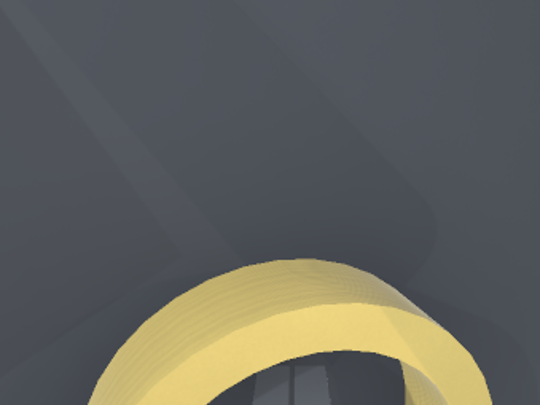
| the roll of tape @ x=234, y=346 side relative to gripper (left/right) | left |
| the spot at pixel x=467, y=2 separation from fingertips | 9.5 cm |
| fingertip plane to the spot at pixel x=539, y=53 | 5.4 cm |
| fingertip-to-spot at pixel x=539, y=53 lateral offset | right 6.0 cm |
